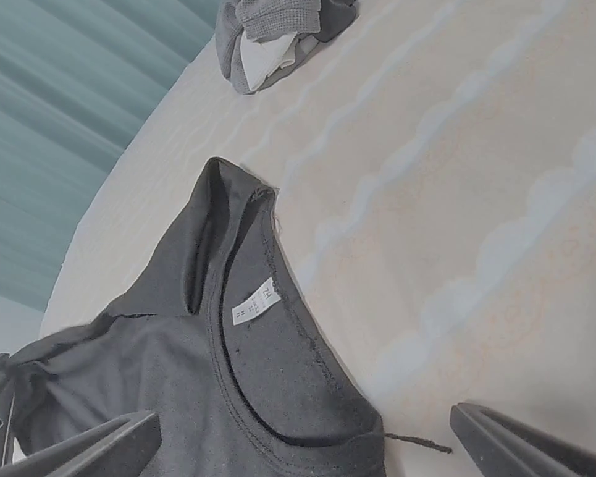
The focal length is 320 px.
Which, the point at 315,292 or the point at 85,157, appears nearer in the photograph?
the point at 315,292

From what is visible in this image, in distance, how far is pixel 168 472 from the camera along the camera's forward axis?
0.173m

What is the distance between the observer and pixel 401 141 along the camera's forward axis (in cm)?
16.6

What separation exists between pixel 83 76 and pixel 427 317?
176.0cm

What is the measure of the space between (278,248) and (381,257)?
7.5cm

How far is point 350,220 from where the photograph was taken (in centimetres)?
16.6

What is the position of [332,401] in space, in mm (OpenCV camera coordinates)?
(15, 69, 126)

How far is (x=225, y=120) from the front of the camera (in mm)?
395

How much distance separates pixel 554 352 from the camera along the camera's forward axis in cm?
7.9

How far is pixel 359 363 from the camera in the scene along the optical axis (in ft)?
0.413

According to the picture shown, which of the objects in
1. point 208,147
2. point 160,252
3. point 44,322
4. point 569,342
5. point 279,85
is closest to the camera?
point 569,342

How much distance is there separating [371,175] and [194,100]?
57.3 centimetres

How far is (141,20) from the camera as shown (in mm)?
1185

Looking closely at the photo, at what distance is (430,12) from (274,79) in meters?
0.184

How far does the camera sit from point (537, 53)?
127 mm

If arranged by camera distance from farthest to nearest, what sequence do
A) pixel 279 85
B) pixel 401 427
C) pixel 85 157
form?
pixel 85 157 → pixel 279 85 → pixel 401 427

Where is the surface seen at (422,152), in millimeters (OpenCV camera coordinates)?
(62, -43, 153)

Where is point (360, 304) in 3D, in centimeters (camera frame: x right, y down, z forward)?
(2.8, 2.9, 13.9)

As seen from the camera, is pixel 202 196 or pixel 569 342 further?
pixel 202 196

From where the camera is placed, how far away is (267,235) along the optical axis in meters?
0.210

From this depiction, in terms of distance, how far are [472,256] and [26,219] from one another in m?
2.318

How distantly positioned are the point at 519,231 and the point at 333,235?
0.091 m

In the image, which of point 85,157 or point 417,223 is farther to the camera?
point 85,157
